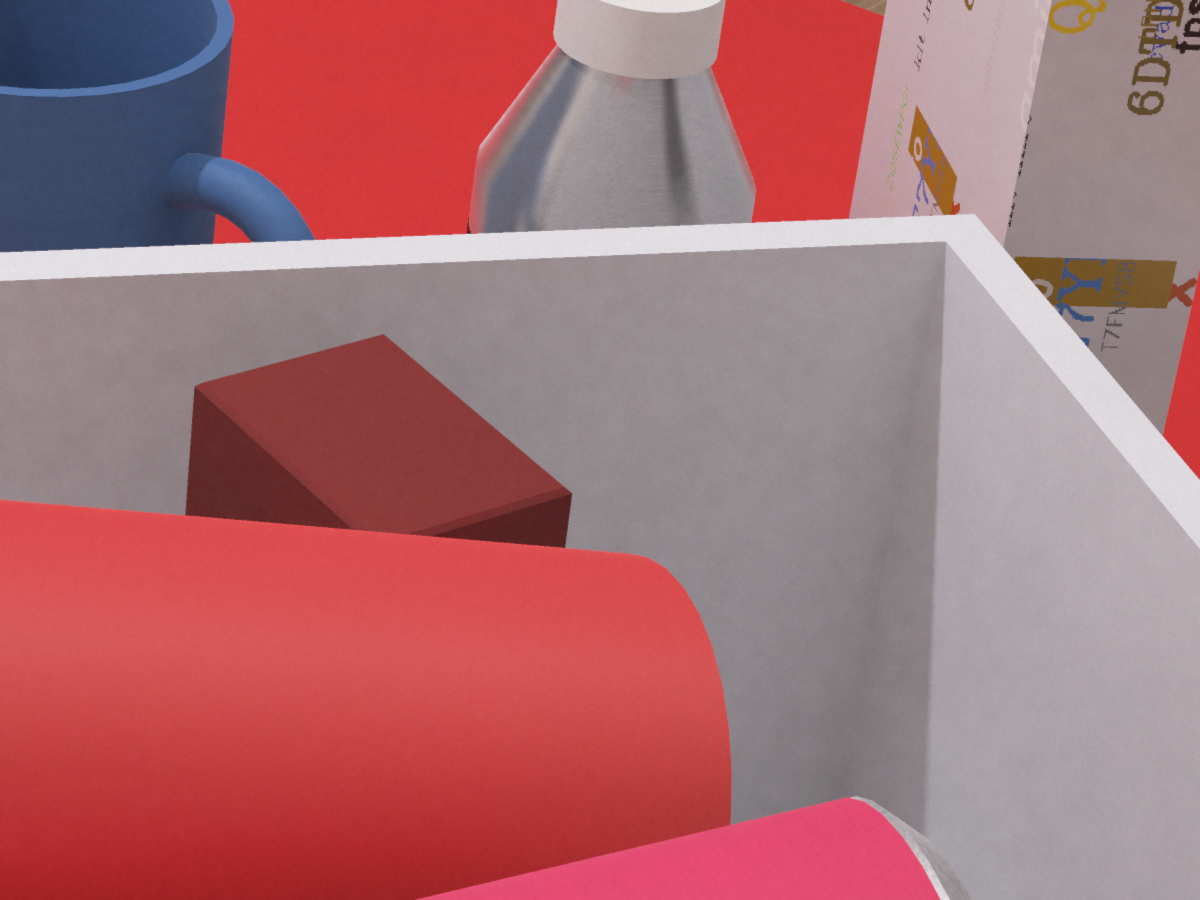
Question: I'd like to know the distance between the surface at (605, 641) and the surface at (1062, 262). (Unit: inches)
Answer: 9.0

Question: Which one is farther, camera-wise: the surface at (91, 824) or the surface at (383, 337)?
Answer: surface at (383, 337)

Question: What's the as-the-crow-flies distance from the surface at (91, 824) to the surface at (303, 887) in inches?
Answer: 1.1

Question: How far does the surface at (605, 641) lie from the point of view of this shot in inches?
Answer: 21.4

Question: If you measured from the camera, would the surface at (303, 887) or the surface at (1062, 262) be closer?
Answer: surface at (303, 887)

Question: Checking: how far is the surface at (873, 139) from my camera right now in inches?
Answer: 32.5

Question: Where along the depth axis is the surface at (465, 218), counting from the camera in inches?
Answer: 37.5

